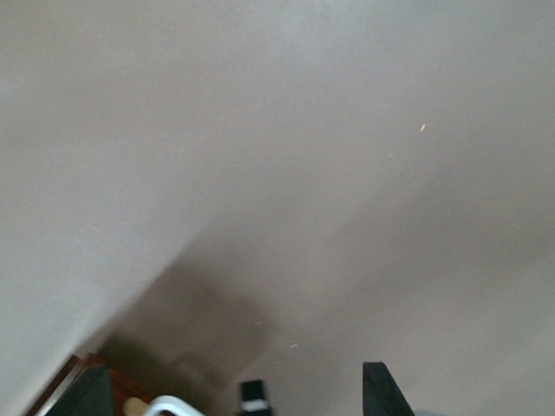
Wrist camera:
Give an estimate of the distance between pixel x=462, y=226 and pixel x=40, y=276. (in inches) Answer: My estimate is 20.9 in.
Could you tell me how far apart pixel x=290, y=362 and pixel x=228, y=151 really are, in inches? Answer: My estimate is 11.5 in.
Give the depth of pixel x=228, y=151 relative to the camera. (in inches) Answer: The depth is 19.6 in.
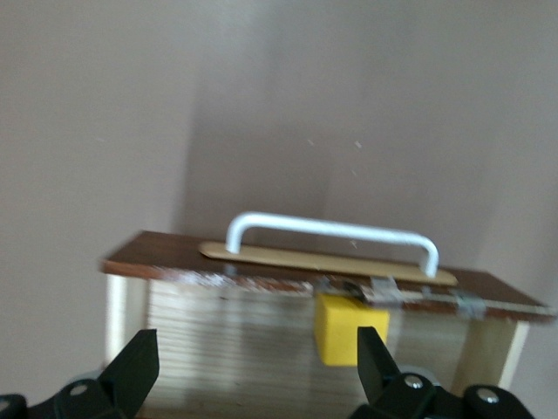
Give an estimate of the distance between pixel x=459, y=336 and pixel x=480, y=261. (in inches) Answer: My estimate is 5.9 in.
Could you tell me how far apart pixel x=289, y=204 and pixel x=425, y=232 really are, in inches? Answer: My estimate is 6.9 in.
Give the depth of pixel x=480, y=261 relative to the camera. (in inches) Answer: The depth is 17.2 in.
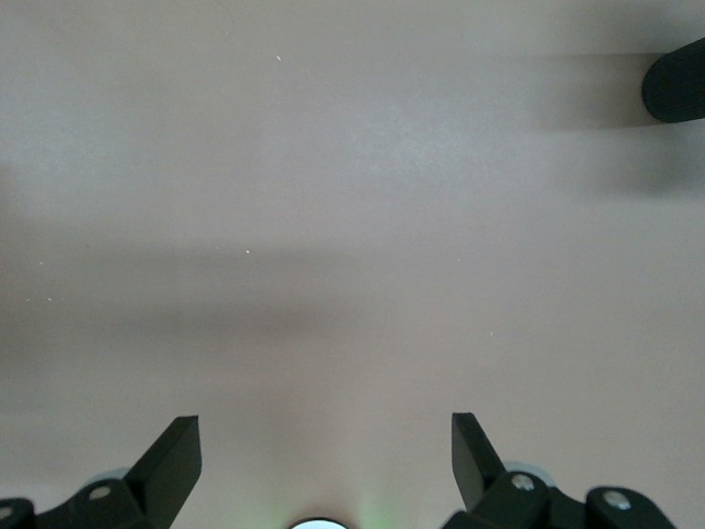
Give an estimate of the distance between pixel x=49, y=325 and pixel x=499, y=451. (in inches) Answer: My estimate is 29.3 in.
Could you tell me how far apart pixel x=358, y=328 and pixel x=432, y=417 really are, in inches? Answer: My estimate is 7.6 in.
Give the depth of pixel x=358, y=328 relative to the camera. (in inches) Answer: The depth is 26.0 in.
